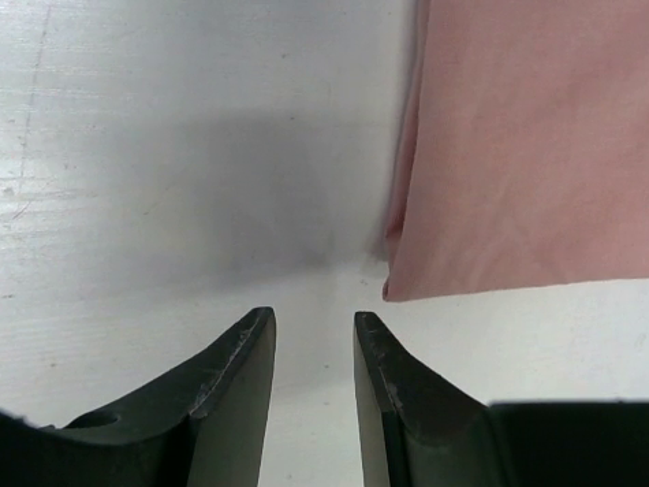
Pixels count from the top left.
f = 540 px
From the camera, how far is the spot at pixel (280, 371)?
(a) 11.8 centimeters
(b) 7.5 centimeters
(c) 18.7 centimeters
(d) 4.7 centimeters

c

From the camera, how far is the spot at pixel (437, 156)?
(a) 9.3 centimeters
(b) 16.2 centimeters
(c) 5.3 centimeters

b

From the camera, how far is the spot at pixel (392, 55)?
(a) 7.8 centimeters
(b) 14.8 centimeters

b

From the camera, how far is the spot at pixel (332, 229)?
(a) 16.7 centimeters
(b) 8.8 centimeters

a

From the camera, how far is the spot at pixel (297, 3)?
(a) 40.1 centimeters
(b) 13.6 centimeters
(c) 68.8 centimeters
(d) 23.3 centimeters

b

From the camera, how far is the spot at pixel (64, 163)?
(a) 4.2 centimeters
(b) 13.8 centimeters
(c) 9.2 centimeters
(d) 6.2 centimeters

b

